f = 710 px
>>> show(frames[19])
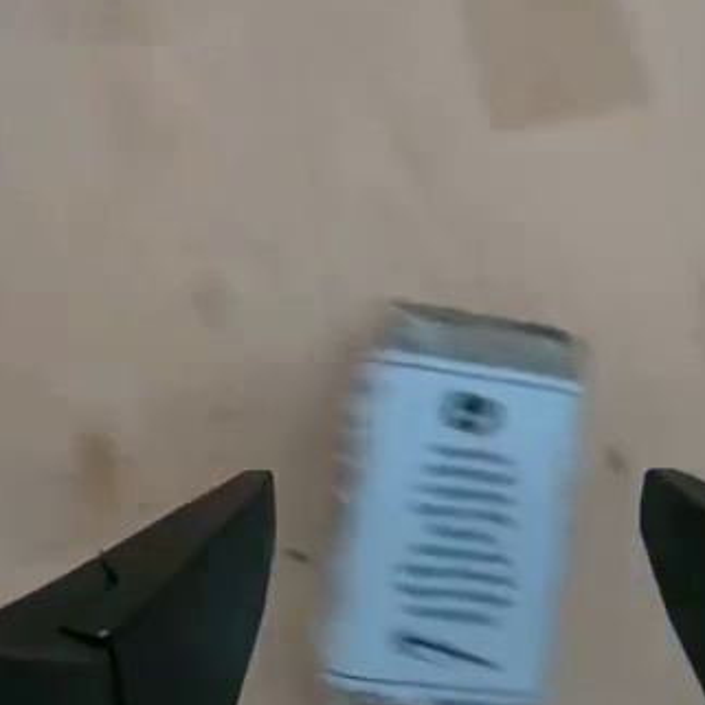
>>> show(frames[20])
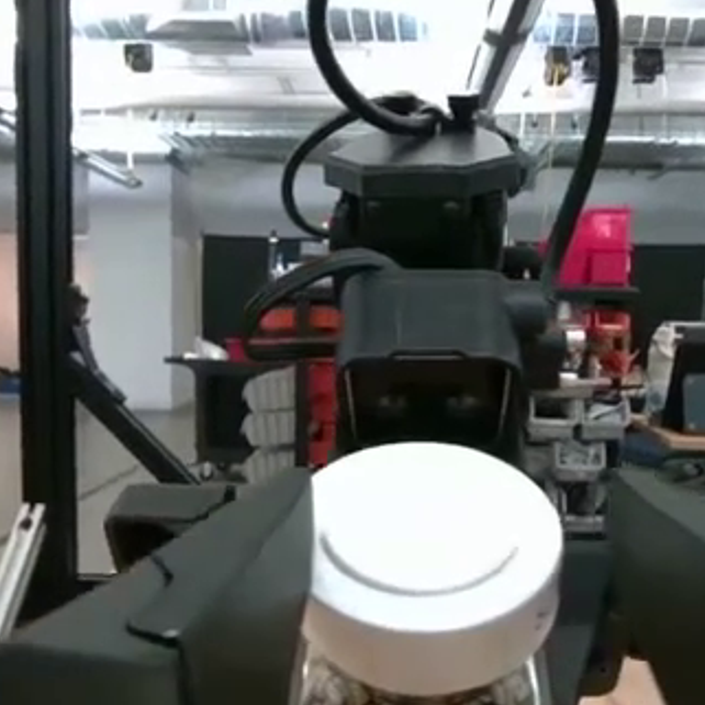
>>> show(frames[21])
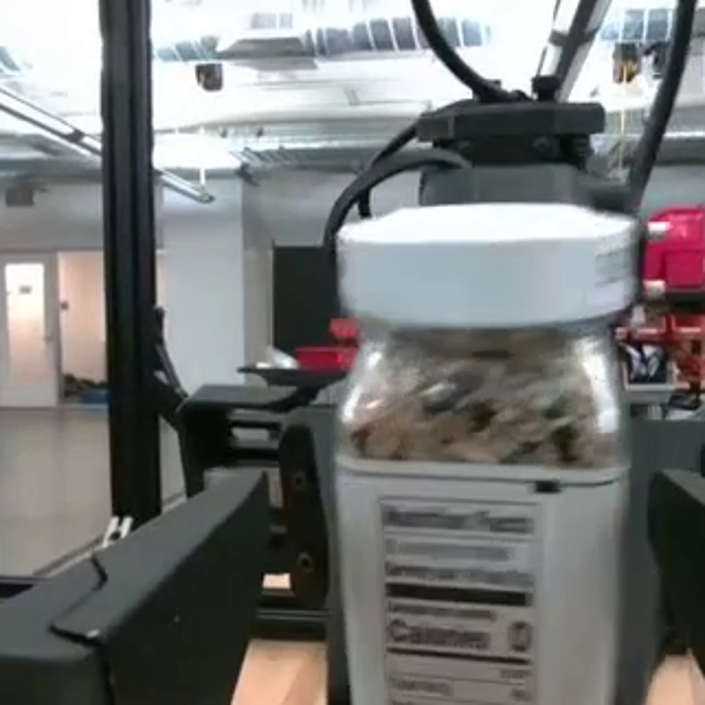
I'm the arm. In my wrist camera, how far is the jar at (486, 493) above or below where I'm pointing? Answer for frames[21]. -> up: 0.5 centimeters
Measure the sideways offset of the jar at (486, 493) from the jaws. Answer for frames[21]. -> right: 0.3 centimeters
